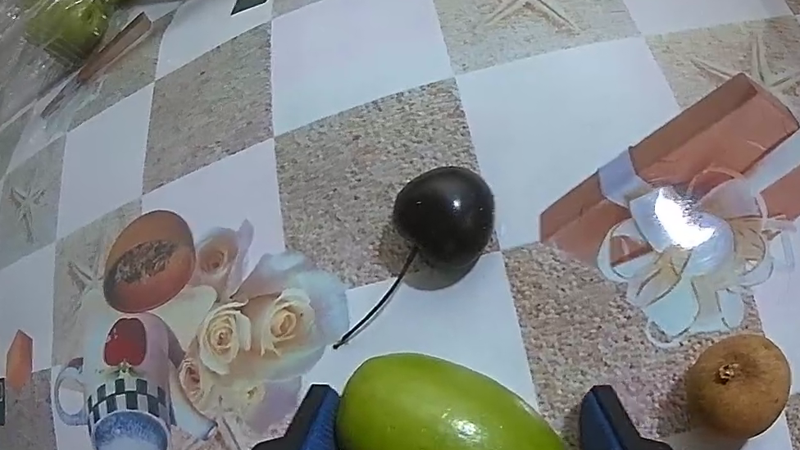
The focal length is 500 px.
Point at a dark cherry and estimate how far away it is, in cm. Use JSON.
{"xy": [443, 215], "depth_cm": 12.8}
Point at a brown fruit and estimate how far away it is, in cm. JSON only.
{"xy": [738, 385], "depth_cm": 9.8}
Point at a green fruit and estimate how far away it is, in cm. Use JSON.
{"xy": [443, 438], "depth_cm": 9.8}
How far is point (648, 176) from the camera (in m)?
0.138
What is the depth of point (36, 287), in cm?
18.1
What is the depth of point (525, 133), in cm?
14.9
